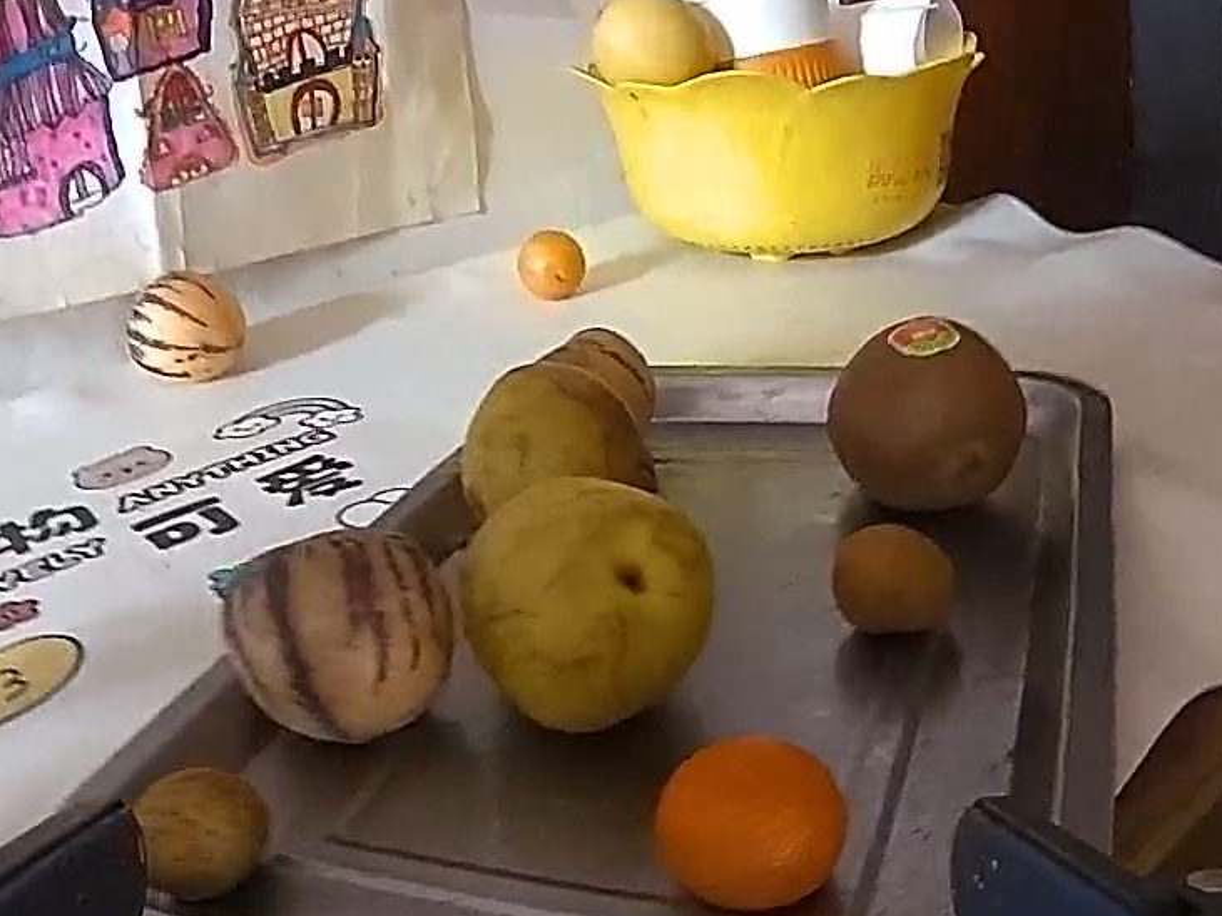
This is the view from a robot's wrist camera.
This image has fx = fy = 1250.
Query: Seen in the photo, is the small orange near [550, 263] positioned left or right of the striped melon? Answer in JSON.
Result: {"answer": "right"}
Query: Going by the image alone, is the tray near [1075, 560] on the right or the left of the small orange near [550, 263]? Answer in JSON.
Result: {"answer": "right"}
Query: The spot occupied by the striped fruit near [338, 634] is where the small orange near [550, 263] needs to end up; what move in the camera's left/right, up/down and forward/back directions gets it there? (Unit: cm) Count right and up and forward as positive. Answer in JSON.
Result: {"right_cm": -4.6, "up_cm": -14.3, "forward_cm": -32.6}
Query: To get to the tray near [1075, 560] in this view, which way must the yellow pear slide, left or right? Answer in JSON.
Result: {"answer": "right"}
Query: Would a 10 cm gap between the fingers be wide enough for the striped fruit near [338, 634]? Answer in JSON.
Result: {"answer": true}
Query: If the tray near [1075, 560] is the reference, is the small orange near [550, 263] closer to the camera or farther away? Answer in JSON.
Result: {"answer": "farther"}
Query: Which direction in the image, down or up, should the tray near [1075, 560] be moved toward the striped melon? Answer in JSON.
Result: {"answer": "up"}
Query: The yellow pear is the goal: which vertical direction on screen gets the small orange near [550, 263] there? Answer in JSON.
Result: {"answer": "down"}
